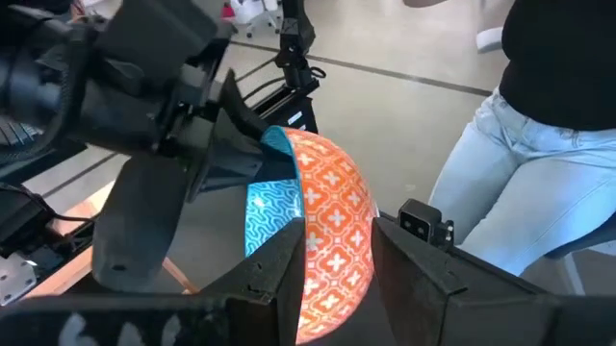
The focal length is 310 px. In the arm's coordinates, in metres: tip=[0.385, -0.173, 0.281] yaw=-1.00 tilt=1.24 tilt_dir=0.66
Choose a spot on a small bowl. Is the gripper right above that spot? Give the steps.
Small bowl: at (325, 197)
Going straight down, the gripper lands at: (355, 285)
Offset right in the image ≈ -0.005 m
Offset up in the image ≈ 0.025 m
Image right, in the arm's axes = (cos(yaw), sin(yaw)) = (cos(-1.00), sin(-1.00)) = (0.540, -0.841)
Image up, in the arm's axes = (-sin(yaw), cos(yaw)) = (0.841, 0.540)
Move = offset right * image right + offset up * image up = -0.005 * (0.540, -0.841) + 0.025 * (0.841, 0.540) = (0.018, 0.018) m
Target = tip + move = (0.385, -0.173) + (0.018, 0.018) = (0.403, -0.155) m
Length of the move = sqrt(0.018^2 + 0.018^2) = 0.025 m
Lined up (within 0.02 m)? 0.025 >= 0.02, so no
